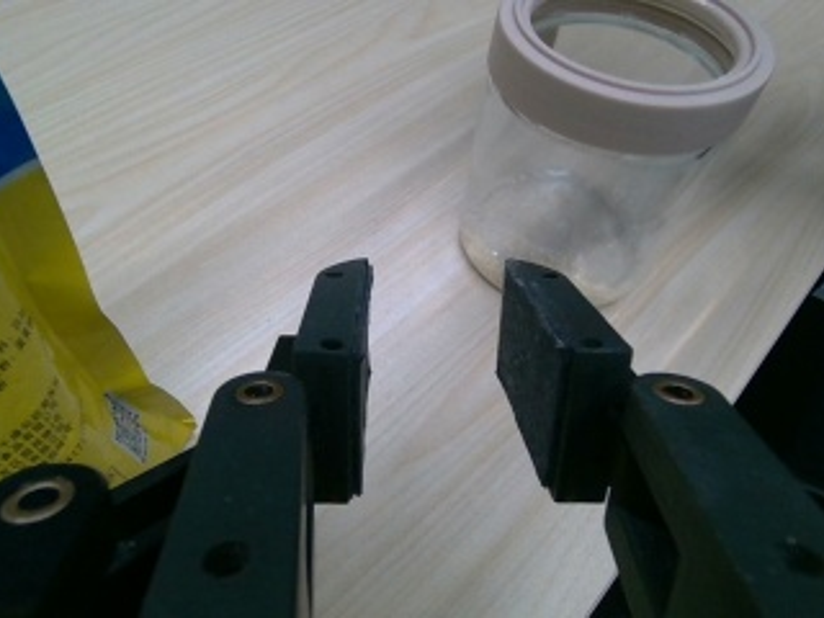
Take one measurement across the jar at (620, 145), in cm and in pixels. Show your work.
True size: about 7.4 cm
Opposite edges: (479, 122), (700, 159)
Size in the image = sqrt((700 - 479)^2 + (159 - 122)^2) = 224 px
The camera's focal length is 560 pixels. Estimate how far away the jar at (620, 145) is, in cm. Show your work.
Depth = focal length * true size / size in the image = 560 * 7.4 / 224 = 18.5 cm
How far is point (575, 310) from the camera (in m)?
0.090
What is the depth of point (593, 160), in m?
0.174
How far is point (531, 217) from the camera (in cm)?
20.7
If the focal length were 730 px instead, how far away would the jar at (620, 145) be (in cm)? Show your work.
Depth = focal length * true size / size in the image = 730 * 7.4 / 224 = 24.1 cm
